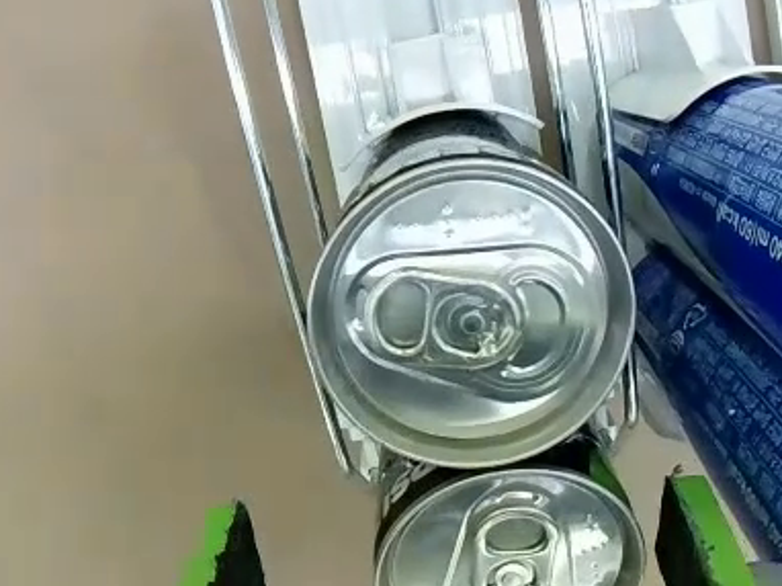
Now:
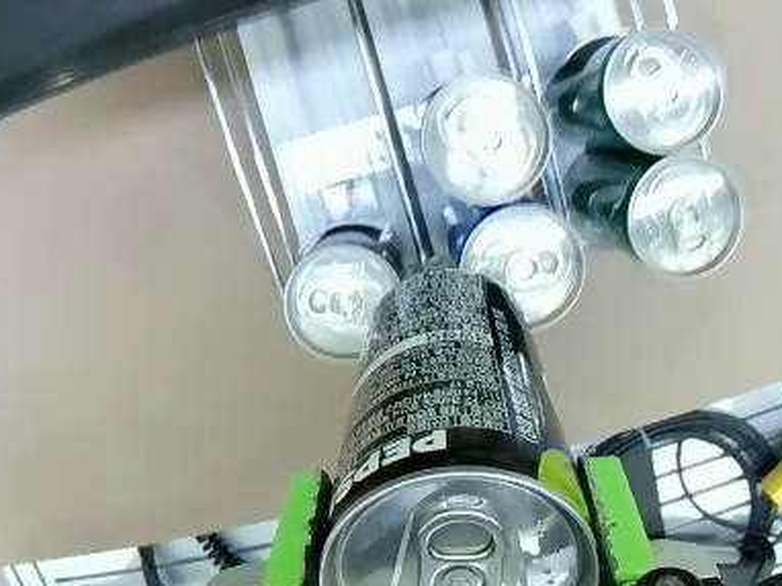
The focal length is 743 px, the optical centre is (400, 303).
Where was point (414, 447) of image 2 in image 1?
moved
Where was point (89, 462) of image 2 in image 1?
[12, 575]
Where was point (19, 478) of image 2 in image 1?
out of view
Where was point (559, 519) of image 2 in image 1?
moved
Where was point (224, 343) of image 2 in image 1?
[218, 447]
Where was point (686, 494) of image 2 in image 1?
out of view
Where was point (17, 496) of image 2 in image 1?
out of view
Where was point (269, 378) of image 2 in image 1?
[290, 503]
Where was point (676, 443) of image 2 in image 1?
out of view
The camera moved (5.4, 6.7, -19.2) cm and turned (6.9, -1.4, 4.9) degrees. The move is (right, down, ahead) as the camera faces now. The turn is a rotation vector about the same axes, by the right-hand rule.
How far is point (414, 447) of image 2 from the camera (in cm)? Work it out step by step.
In image 1: it moved, so can't triangulate
Depth by eye ≈ 12.8 cm
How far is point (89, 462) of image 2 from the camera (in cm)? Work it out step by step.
In image 1: (12, 575)
Lens distortion: too large to triangulate
Depth by eye ≈ 47.6 cm
